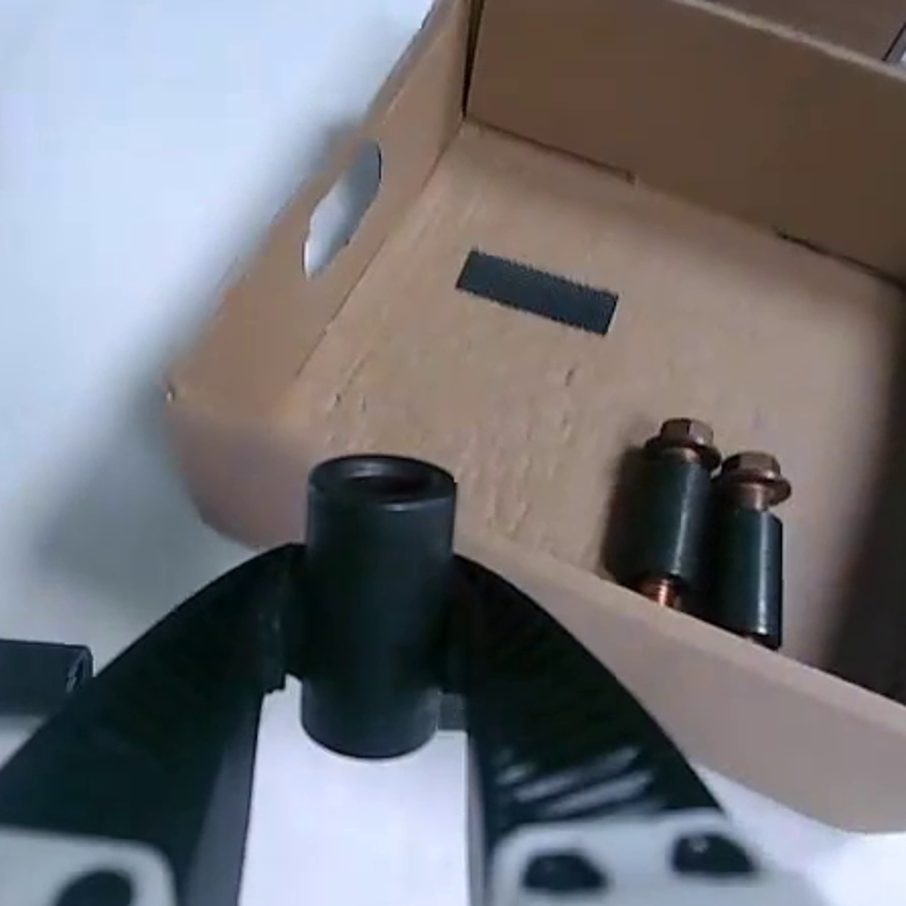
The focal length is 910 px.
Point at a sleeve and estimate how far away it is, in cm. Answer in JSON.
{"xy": [380, 574], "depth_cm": 12.4}
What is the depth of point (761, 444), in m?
0.266
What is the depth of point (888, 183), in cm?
27.5
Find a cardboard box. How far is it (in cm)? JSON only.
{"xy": [694, 106], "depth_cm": 28.3}
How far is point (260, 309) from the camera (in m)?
0.227
